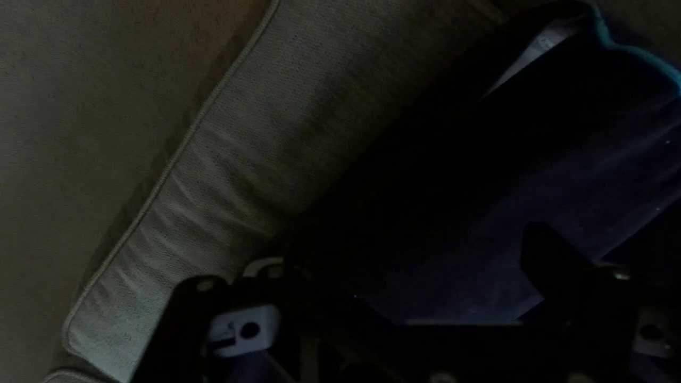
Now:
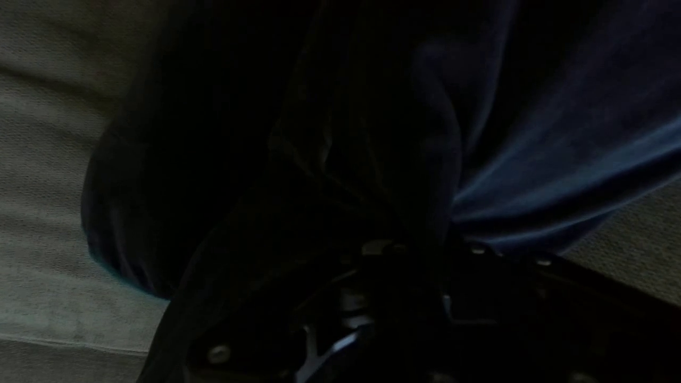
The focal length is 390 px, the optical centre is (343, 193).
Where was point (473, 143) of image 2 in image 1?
out of view
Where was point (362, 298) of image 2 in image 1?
on the gripper
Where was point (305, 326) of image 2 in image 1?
on the gripper
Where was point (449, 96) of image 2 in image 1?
out of view
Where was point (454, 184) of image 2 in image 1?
moved
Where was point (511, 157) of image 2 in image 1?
out of view
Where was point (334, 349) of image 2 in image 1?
on the gripper
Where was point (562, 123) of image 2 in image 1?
out of view
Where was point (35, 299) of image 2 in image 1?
out of view
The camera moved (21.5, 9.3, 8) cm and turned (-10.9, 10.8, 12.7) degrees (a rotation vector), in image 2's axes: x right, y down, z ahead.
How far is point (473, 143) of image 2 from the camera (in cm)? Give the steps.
Match in image 1: out of view, so can't triangulate
Depth by eye ≈ 16.1 cm
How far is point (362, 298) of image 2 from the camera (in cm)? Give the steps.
Match in image 1: it moves with the camera, so can't triangulate
Depth by eye ≈ 11.0 cm
